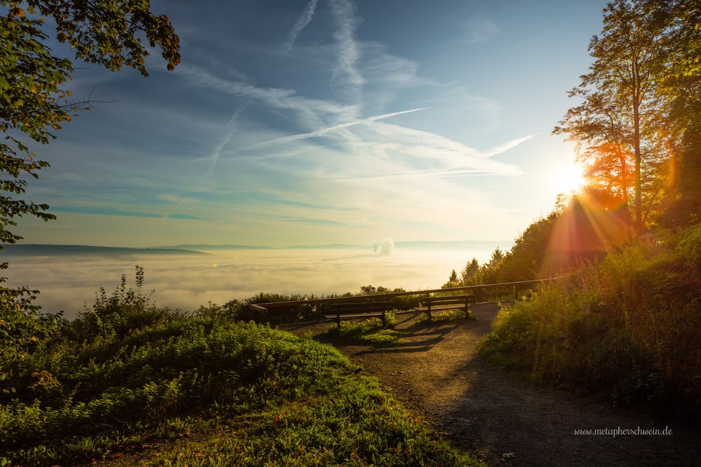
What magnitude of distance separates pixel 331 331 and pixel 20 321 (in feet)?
31.0

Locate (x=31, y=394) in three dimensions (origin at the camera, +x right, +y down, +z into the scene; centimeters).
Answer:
(-699, 352, 741)

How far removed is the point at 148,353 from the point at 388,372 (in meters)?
6.31

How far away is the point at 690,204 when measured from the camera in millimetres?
20625

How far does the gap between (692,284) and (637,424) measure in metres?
4.42

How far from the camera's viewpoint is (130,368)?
26.9 ft

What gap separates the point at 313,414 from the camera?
6012mm

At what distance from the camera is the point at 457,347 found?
36.7ft

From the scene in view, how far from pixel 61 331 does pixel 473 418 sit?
14277 mm

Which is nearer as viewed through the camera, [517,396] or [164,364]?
[517,396]

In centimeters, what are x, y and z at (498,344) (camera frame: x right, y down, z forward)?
(445, 335, 1020)

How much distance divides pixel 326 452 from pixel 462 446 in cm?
213

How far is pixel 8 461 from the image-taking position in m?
4.83

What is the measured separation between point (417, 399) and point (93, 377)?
293 inches

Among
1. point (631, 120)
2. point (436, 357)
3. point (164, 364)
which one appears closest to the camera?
point (164, 364)

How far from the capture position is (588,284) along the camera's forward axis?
10734 mm

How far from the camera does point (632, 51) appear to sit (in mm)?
22188

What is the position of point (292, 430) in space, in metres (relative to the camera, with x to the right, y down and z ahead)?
(-0.93, 3.18, 5.46)

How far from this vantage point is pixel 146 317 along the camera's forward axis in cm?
1333

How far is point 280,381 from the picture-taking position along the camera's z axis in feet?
24.8

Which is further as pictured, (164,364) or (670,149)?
(670,149)

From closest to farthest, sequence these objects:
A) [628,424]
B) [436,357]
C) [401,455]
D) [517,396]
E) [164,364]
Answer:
[401,455] → [628,424] → [517,396] → [164,364] → [436,357]

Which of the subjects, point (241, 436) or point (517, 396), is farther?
point (517, 396)
